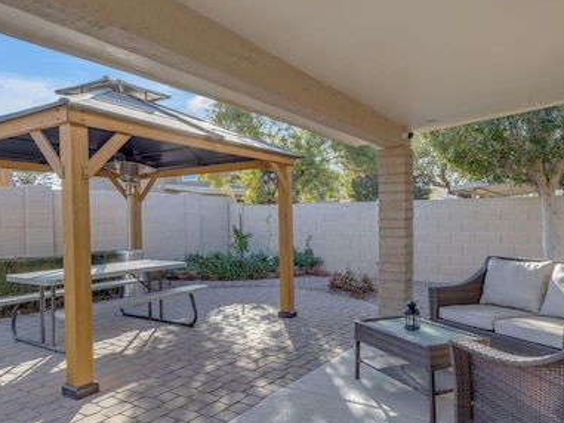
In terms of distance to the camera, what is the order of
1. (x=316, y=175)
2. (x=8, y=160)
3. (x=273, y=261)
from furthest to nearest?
(x=316, y=175)
(x=273, y=261)
(x=8, y=160)

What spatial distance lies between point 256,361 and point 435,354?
6.26ft

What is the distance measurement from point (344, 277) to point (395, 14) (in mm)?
6055

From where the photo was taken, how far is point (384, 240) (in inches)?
225

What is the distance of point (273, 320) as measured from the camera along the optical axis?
594 cm

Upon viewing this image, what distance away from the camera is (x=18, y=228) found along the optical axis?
6908mm

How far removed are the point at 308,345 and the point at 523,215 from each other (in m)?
5.25

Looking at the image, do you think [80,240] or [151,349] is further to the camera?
[151,349]

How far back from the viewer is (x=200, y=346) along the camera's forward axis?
4764mm

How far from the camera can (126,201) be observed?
837cm

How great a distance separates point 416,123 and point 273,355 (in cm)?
332

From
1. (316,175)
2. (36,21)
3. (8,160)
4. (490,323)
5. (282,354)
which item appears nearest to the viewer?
(36,21)

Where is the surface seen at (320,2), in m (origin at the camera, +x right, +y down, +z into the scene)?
(0.21, -1.15, 2.47)

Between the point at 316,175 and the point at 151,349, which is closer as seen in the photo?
the point at 151,349

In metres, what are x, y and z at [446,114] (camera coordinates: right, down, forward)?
(1.88, -1.10, 5.06)

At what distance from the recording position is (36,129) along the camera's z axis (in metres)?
3.76

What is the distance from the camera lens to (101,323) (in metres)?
5.96

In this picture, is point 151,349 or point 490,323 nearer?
point 490,323

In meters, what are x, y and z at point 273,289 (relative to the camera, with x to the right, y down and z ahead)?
(-0.18, 1.55, 8.58)

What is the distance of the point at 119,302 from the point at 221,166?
3.16 m

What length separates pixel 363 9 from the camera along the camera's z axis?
101 inches

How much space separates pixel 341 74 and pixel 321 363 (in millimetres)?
2639

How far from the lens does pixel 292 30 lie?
2833mm
